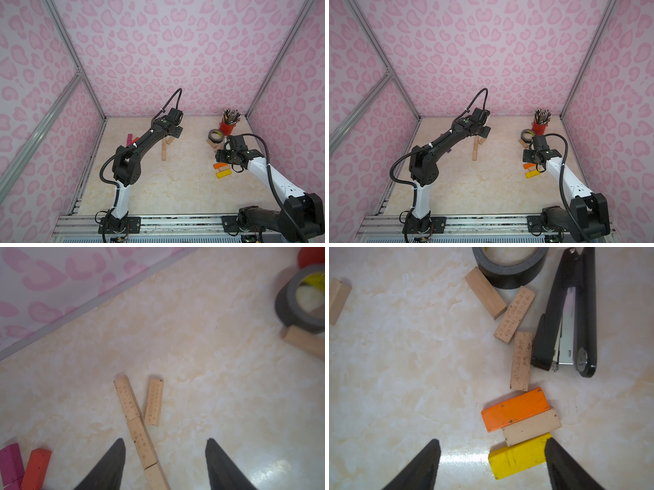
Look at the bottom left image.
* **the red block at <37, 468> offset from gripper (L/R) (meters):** left by 0.23
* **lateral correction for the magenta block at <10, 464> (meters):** left by 0.28
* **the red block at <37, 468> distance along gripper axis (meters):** 0.08
